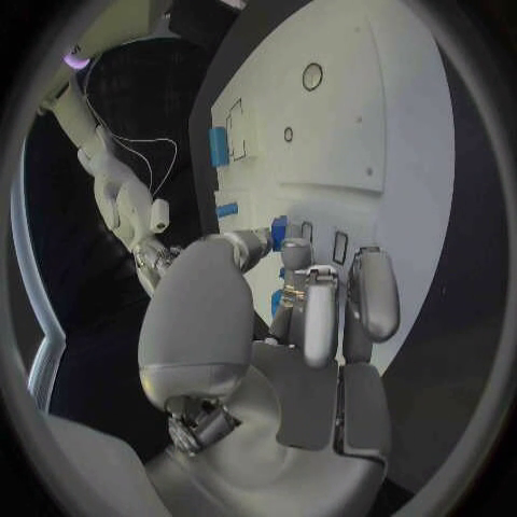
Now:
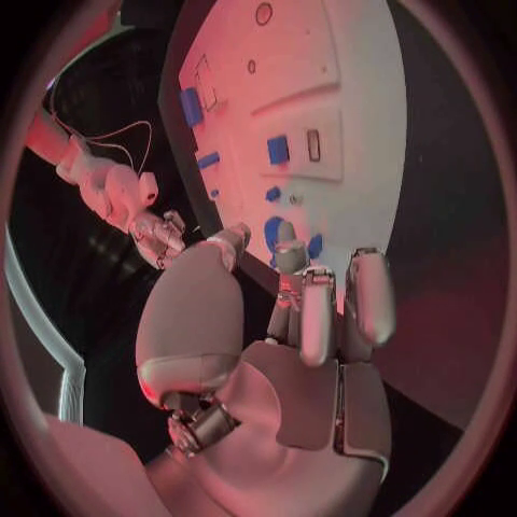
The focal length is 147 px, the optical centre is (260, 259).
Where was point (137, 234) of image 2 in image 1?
[139, 259]
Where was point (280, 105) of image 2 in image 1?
[312, 189]
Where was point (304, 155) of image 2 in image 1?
[328, 253]
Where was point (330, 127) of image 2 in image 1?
[361, 235]
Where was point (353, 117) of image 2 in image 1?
[388, 233]
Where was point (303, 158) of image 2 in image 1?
[326, 255]
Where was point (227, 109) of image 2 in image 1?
[255, 168]
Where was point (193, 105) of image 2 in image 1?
[221, 148]
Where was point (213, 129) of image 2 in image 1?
[237, 181]
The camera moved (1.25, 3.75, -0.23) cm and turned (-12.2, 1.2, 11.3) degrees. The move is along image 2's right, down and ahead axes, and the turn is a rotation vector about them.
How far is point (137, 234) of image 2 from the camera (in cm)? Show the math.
In image 1: (139, 259)
Lens distortion: too large to triangulate
Depth by eye ≈ 23.6 cm
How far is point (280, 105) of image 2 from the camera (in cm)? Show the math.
In image 1: (312, 189)
Lens distortion: too large to triangulate
Depth by eye ≈ 11.6 cm
